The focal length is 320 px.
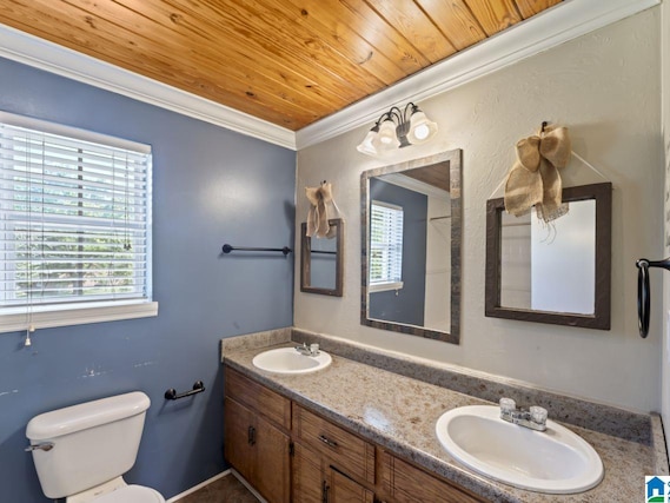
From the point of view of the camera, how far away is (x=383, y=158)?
1.88 m

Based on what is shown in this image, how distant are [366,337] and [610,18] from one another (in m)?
1.77

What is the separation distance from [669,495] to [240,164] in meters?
2.29

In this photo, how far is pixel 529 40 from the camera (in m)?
1.30

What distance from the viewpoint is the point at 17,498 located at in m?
1.44

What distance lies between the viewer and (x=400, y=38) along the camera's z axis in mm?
1386

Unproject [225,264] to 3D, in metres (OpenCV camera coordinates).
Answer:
(-0.72, 0.09, 2.11)

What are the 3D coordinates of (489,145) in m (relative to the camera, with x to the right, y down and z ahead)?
(0.70, -0.48, 1.44)

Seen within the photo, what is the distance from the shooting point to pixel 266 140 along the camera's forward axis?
7.58ft

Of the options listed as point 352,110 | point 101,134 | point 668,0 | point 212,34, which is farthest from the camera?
point 352,110

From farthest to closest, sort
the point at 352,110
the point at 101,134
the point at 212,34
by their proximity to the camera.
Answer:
the point at 352,110
the point at 101,134
the point at 212,34

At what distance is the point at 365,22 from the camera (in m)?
1.30

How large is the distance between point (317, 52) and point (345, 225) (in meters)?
0.98

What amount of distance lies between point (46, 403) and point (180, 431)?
2.26 feet

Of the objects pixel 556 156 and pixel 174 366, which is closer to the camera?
pixel 556 156

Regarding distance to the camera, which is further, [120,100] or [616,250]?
[120,100]

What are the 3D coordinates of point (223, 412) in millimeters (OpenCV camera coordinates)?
(-726, 1050, 2086)

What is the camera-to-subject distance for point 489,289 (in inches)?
55.3

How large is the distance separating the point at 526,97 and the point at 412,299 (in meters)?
1.07

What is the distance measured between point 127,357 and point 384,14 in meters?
2.05

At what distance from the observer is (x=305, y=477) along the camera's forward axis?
1.47 m

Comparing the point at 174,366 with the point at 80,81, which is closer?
the point at 80,81

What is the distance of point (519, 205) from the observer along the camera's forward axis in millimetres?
1271
